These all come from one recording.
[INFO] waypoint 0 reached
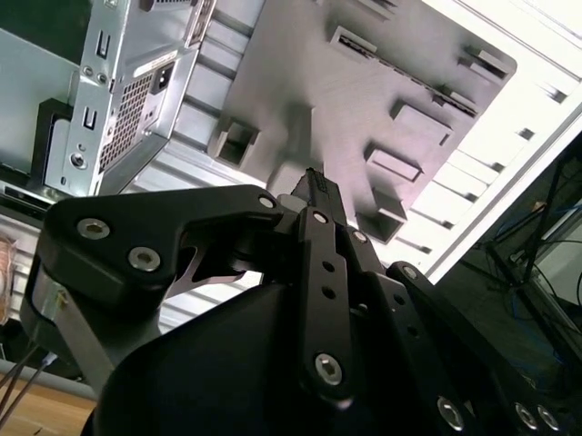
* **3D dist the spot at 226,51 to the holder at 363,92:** 13 cm
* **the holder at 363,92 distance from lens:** 32 cm
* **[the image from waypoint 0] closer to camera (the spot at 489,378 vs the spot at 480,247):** the spot at 489,378
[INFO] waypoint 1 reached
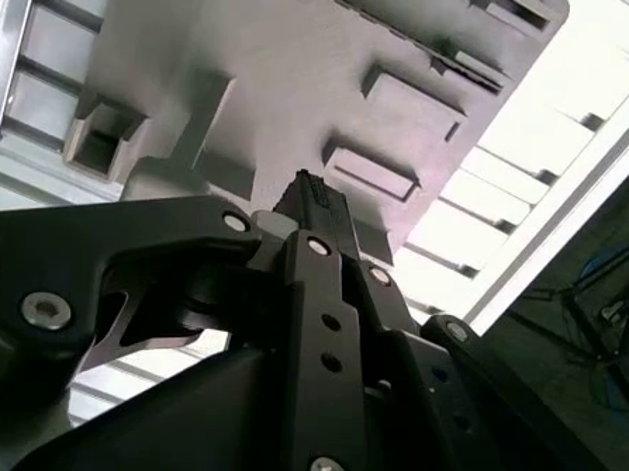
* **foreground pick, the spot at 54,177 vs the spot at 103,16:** the spot at 103,16
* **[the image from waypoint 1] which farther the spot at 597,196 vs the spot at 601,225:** the spot at 601,225
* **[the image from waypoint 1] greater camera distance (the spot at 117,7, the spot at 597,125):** the spot at 597,125
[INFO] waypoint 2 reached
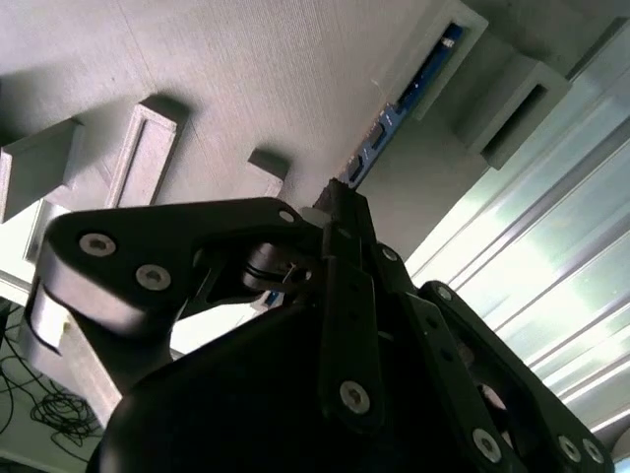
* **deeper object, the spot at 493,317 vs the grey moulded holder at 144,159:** the spot at 493,317
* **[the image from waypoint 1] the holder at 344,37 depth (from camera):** 30 cm
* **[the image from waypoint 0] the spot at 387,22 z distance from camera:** 29 cm
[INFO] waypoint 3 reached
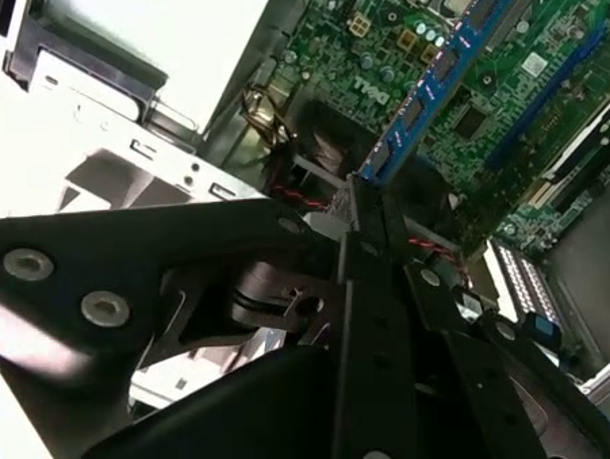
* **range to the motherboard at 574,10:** 32 cm
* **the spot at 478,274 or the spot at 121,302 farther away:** the spot at 478,274
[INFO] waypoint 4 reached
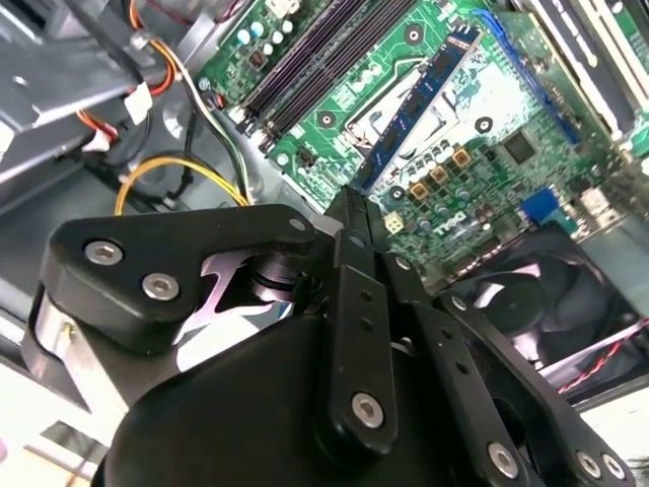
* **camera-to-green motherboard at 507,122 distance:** 27 cm
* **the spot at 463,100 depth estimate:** 26 cm
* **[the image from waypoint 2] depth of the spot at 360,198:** 15 cm
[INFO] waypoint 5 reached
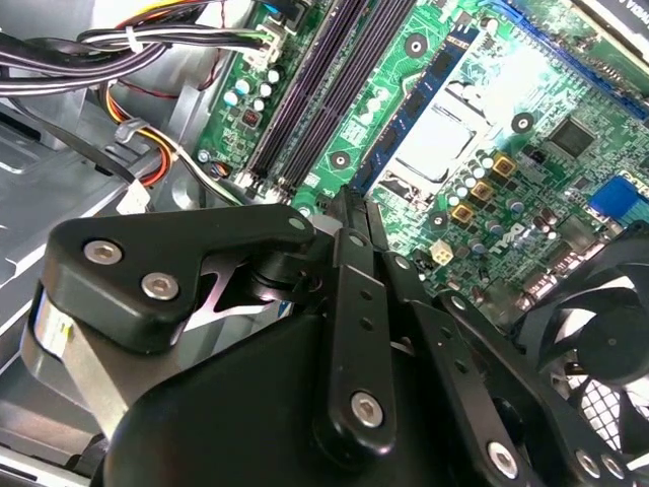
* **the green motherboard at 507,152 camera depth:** 24 cm
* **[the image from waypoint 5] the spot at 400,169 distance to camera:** 24 cm
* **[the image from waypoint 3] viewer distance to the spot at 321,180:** 25 cm
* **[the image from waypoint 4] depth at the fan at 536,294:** 22 cm
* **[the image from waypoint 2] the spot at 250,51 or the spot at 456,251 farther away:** the spot at 456,251
